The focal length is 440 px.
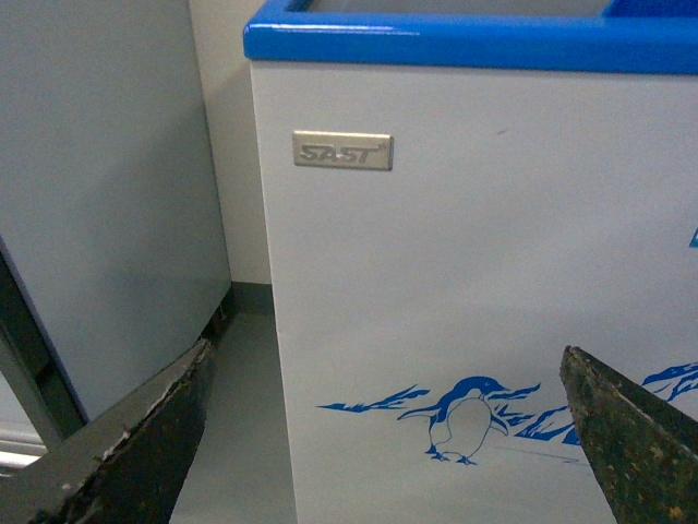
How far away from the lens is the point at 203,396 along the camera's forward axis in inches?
3.70

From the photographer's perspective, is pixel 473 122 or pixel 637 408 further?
pixel 473 122

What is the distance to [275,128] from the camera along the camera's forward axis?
312 mm

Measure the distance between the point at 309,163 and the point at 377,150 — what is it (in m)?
0.052

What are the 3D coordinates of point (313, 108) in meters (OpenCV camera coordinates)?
(-0.024, -0.110, 0.300)

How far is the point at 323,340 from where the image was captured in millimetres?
408

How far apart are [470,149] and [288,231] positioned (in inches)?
6.02

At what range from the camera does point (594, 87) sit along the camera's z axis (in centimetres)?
26.5

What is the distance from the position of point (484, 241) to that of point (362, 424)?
0.798 feet

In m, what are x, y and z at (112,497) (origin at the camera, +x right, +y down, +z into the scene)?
(-0.035, 0.034, 0.064)

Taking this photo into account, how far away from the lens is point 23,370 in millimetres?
528

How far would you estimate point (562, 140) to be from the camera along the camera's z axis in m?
0.282

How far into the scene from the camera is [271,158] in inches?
12.78

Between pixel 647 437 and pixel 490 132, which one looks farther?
pixel 490 132

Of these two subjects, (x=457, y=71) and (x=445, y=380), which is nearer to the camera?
(x=457, y=71)

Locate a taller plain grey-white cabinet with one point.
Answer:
[99, 195]

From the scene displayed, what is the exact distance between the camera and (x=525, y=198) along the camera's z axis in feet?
1.000
